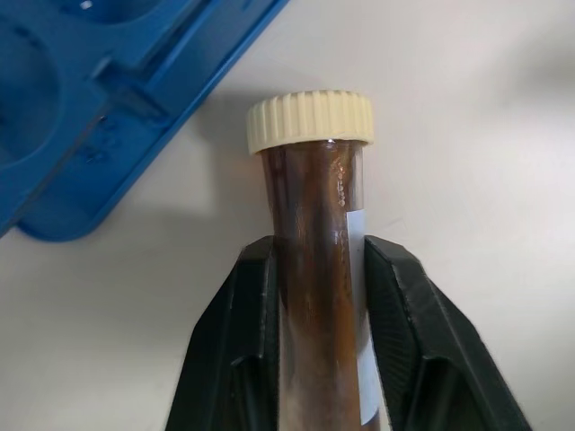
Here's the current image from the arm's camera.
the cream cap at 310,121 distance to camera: 3.1 in
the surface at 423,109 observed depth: 4.3 in
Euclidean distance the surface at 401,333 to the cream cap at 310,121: 1.9 in
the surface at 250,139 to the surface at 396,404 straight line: 2.6 in
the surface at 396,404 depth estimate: 2.7 in
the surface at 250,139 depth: 3.5 in
